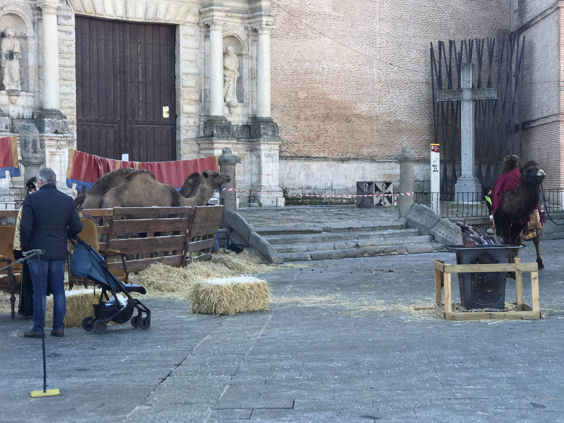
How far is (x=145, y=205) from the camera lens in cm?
1446

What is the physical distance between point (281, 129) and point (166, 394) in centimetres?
2075

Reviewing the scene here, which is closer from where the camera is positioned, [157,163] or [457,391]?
[457,391]

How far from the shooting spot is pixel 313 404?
561cm

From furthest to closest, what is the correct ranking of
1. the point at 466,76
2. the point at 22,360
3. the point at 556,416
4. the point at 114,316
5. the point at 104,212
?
the point at 466,76 > the point at 104,212 > the point at 114,316 > the point at 22,360 > the point at 556,416

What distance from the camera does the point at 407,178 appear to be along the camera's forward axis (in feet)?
68.9

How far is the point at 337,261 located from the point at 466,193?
11603mm

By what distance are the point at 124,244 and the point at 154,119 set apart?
39.2 feet

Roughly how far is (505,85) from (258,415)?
26549mm

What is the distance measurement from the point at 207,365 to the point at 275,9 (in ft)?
67.7

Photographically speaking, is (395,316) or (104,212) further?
(104,212)

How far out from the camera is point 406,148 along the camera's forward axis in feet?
68.1

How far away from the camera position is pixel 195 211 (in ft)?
46.7

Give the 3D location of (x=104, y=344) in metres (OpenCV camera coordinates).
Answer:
(-1.66, 1.25, 7.92)

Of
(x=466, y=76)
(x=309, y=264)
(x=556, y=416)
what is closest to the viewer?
(x=556, y=416)

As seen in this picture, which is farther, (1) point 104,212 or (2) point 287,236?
(2) point 287,236

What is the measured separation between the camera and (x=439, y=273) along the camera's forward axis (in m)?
9.42

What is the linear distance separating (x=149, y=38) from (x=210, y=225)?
413 inches

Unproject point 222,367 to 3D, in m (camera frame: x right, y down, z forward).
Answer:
(-0.48, 1.25, 6.78)

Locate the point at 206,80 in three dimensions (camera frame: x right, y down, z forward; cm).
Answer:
(-223, -385, 2474)

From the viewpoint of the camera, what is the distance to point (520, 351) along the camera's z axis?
23.6 feet

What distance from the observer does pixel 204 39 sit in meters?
24.7

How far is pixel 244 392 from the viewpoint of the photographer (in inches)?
233
